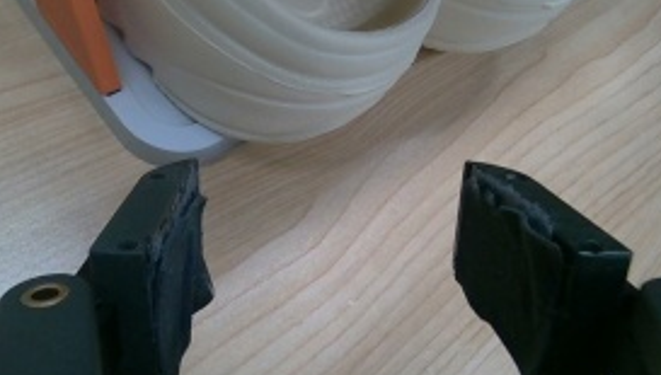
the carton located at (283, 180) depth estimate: not found
cream clogs position in the image: (272, 13)
